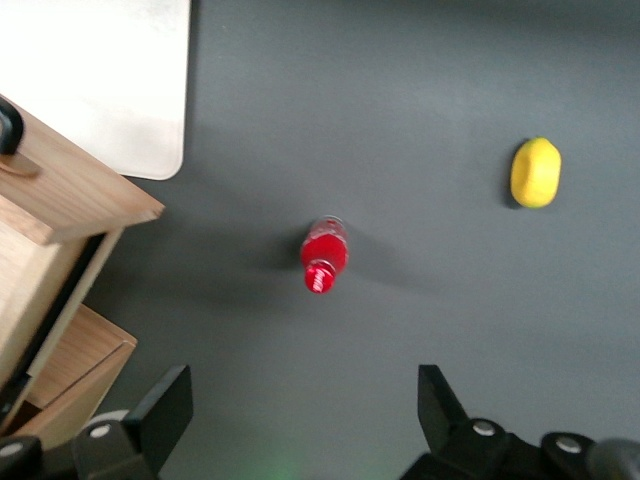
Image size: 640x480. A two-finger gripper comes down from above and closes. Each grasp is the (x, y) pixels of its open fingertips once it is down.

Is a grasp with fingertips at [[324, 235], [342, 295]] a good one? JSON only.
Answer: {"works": true}

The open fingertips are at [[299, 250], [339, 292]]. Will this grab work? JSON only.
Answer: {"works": true}

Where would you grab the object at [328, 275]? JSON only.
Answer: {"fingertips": [[296, 264], [346, 274]]}

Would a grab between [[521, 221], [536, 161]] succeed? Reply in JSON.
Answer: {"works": false, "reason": "finger_hits_object"}

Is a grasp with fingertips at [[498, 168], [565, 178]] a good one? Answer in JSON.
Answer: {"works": true}

